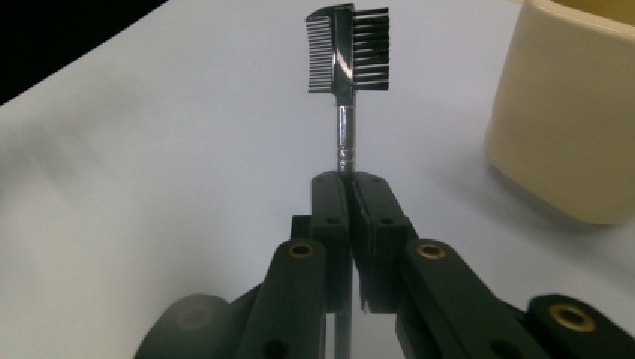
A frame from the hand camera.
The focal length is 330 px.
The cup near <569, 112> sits 136 mm from the camera.
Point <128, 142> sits 312 mm from the camera.
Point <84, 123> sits 346 mm from the camera.
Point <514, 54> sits 143 mm from the camera.
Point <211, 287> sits 211 mm from the camera.
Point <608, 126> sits 127 mm from the camera.
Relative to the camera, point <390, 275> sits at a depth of 73 mm.
